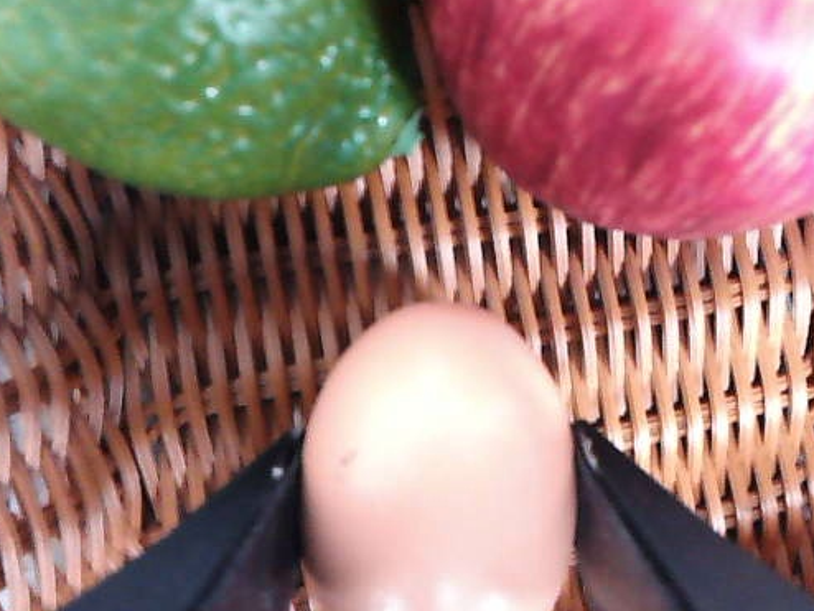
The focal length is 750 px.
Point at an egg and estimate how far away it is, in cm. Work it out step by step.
Pixel: (440, 508)
Opposite edges: (304, 484), (572, 484)
Size in the image = 572 - 304 = 268 px
True size ≈ 3.8 cm
Distance = focal length × true size / size in the image = 750 × 3.8 / 268 = 10.6 cm
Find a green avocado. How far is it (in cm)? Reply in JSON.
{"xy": [198, 32], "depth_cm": 8.4}
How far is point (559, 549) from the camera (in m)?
0.106
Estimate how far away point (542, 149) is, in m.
0.086
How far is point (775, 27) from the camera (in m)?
0.066
